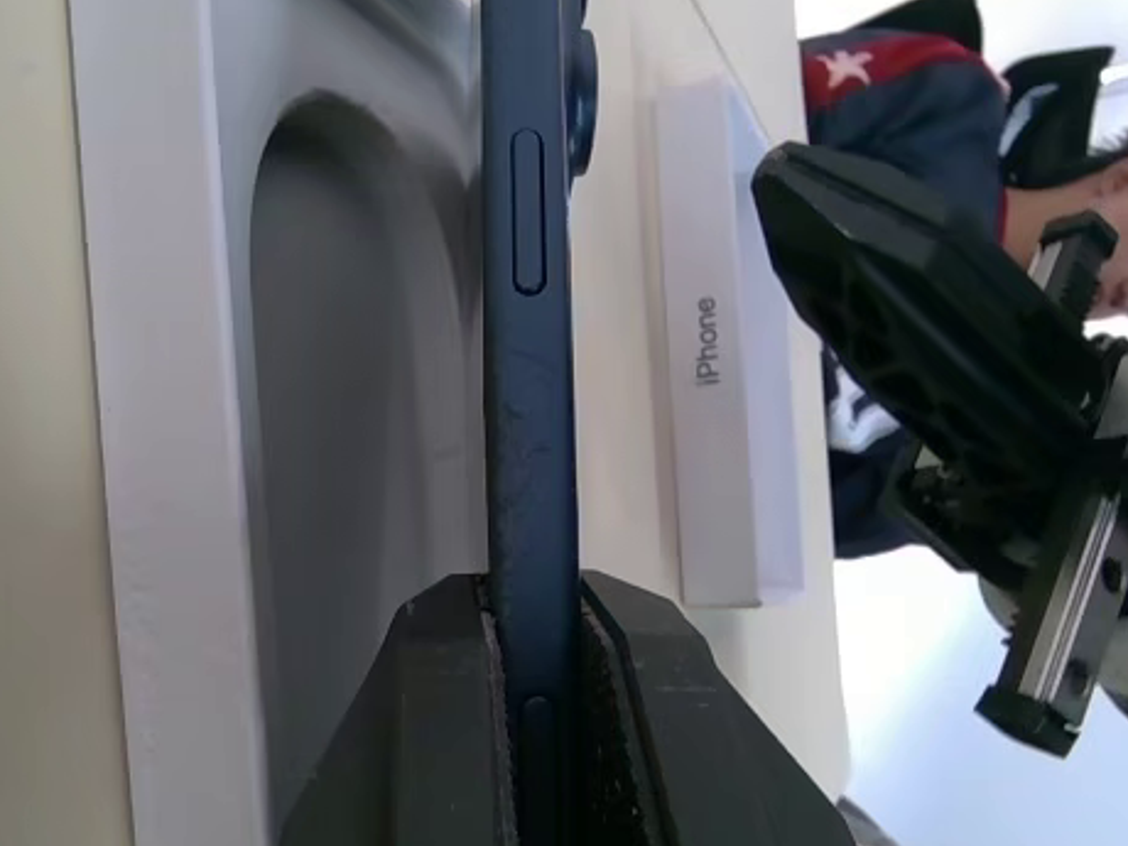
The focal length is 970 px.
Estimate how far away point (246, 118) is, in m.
0.106
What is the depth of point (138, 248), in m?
0.101
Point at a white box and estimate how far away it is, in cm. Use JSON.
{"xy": [724, 302], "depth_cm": 31.4}
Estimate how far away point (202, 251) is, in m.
0.098
